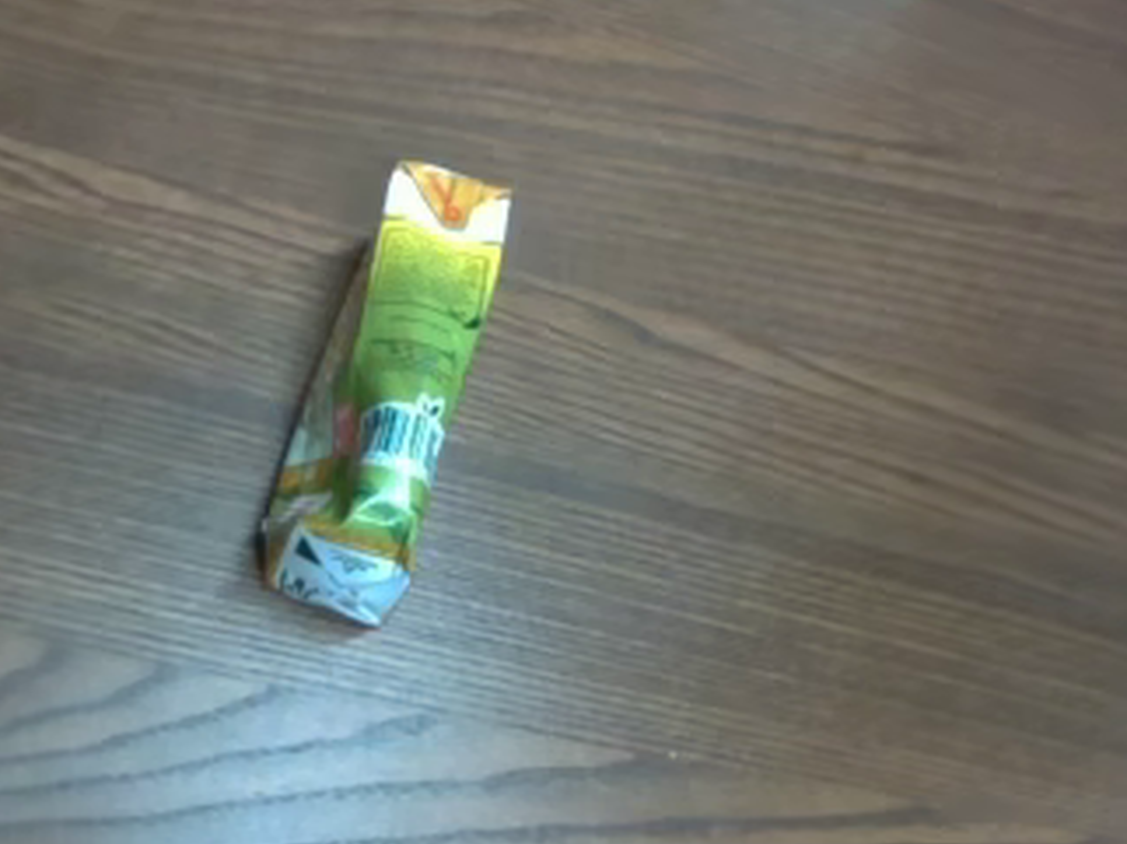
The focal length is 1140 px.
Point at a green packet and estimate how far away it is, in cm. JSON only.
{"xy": [348, 509], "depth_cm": 30.9}
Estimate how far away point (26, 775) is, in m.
0.314
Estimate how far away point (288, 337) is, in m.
0.375
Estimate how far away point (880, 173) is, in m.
0.471
